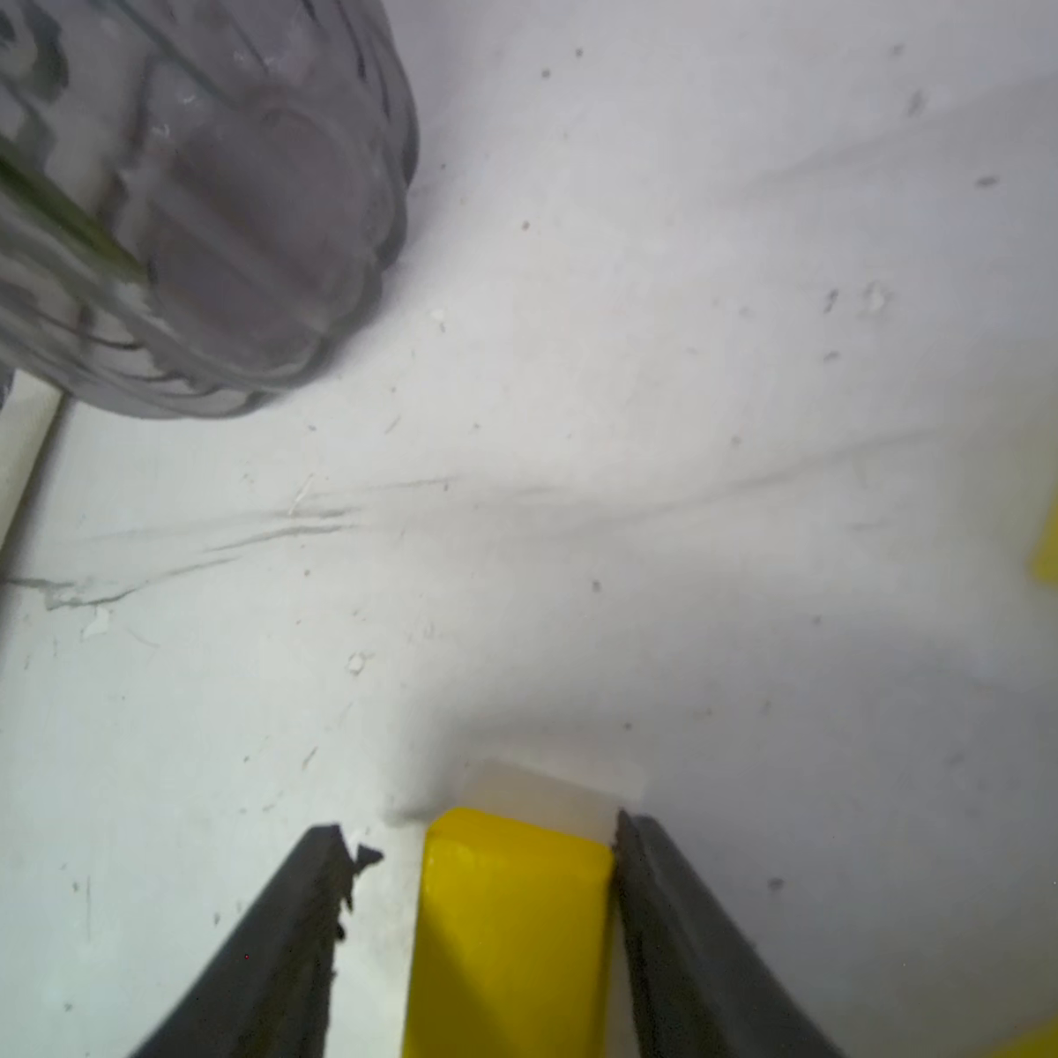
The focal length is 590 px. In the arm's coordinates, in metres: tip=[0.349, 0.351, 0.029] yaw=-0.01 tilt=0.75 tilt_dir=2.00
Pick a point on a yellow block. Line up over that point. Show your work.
Yellow block: at (510, 935)
Spot straight below the gripper: (479, 860)
Error right in the picture ≈ 0.008 m
Error up in the picture ≈ -0.007 m
Picture right, in the arm's axes = (cos(yaw), sin(yaw)) = (cos(-0.01), sin(-0.01)) = (1.000, -0.010)
Picture up, in the arm's axes = (-sin(yaw), cos(yaw)) = (0.010, 1.000)
Move = error right * picture right + error up * picture up = 0.008 * (1.000, -0.010) + (-0.007) * (0.010, 1.000) = (0.008, -0.007) m
Goal = tip + move = (0.349, 0.351) + (0.008, -0.007) = (0.357, 0.344) m
Distance to move = sqrt(0.008^2 + (-0.007)^2) = 0.011 m
Lined up before moving (within 0.02 m)? 0.011 < 0.02, so yes
